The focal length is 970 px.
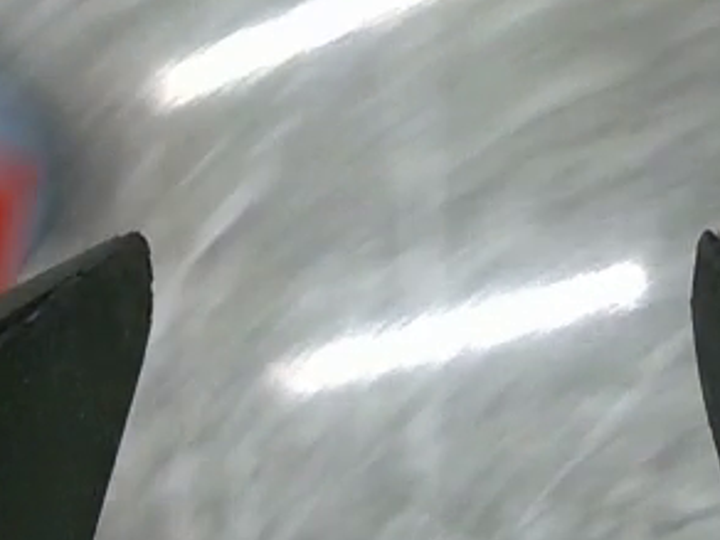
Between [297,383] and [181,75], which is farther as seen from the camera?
[297,383]

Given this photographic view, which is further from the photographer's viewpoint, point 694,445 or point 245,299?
point 245,299

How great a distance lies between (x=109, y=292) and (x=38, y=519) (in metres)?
0.03

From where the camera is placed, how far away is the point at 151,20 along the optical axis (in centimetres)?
33.0

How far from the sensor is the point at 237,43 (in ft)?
1.05

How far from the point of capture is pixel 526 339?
1.053 feet

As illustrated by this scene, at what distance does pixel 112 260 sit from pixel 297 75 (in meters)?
0.19

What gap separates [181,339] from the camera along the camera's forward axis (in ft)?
1.23

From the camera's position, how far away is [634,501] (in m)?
0.33

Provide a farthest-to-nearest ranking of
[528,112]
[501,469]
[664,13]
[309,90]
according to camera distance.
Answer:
1. [501,469]
2. [309,90]
3. [528,112]
4. [664,13]

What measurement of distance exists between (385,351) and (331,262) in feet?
0.12

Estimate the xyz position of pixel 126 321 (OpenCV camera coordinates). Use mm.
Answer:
(-33, 7, 146)

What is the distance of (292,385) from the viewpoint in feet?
1.19

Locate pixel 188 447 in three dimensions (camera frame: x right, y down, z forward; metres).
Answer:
(-0.065, 0.067, 0.392)

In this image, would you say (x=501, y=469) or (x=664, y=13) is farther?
(x=501, y=469)

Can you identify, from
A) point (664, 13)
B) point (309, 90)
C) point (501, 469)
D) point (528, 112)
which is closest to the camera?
point (664, 13)

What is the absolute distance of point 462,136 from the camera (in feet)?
1.00

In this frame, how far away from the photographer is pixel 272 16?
31.3cm

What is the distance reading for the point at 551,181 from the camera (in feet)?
0.98

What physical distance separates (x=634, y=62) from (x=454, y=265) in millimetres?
89

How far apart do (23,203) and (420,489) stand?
0.17m

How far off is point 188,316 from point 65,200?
0.06 metres

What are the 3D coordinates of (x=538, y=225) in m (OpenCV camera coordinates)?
(0.057, -0.014, 0.305)
